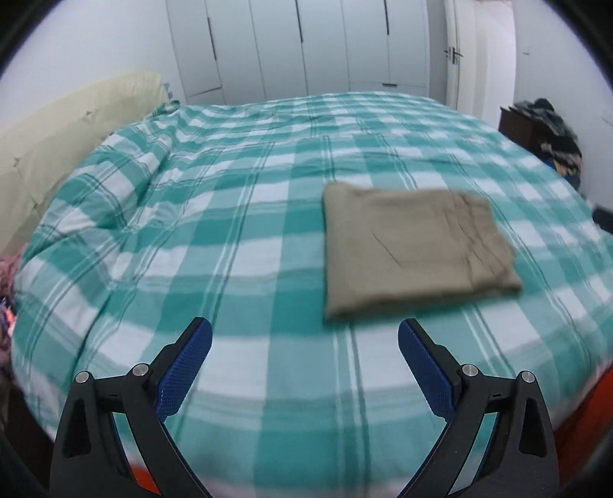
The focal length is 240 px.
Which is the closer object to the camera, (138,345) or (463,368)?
(463,368)

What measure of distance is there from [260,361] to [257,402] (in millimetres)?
49

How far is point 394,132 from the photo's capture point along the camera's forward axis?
0.667 meters

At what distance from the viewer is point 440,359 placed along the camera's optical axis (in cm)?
7.1

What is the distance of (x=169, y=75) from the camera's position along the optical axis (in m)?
1.380

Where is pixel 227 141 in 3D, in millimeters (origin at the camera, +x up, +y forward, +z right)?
(410, 771, -279)

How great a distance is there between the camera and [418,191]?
0.381 meters

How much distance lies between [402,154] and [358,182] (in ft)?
0.637

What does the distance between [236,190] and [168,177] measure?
29.1cm

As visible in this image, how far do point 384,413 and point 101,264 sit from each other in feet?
1.711

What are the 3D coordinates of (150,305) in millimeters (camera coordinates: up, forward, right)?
(-79, 303, -236)

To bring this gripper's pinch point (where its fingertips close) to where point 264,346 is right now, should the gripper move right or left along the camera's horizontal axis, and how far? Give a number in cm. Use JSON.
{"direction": "left", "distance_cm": 4.3}

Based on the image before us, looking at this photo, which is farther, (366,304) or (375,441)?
(366,304)

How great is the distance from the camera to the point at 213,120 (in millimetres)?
1014

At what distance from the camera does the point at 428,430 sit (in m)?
0.142

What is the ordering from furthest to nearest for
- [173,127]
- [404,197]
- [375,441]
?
1. [173,127]
2. [404,197]
3. [375,441]

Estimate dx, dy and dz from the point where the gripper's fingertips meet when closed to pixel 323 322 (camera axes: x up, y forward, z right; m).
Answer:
(-0.045, 0.134, 0.023)

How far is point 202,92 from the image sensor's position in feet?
5.593

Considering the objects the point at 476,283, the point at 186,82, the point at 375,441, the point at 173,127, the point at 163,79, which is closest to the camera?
the point at 375,441

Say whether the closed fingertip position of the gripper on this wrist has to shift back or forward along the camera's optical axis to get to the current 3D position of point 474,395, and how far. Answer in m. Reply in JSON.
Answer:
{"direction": "back", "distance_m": 0.081}

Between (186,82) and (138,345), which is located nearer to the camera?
(138,345)

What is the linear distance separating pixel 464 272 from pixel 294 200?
32.0 centimetres

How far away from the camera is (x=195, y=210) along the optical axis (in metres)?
0.468

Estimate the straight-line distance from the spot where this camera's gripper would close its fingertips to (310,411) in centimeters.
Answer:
12.4

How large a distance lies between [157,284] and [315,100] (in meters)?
1.296

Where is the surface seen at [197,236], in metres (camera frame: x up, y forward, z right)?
(0.032, 0.409, -0.196)

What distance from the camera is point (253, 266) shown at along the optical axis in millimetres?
346
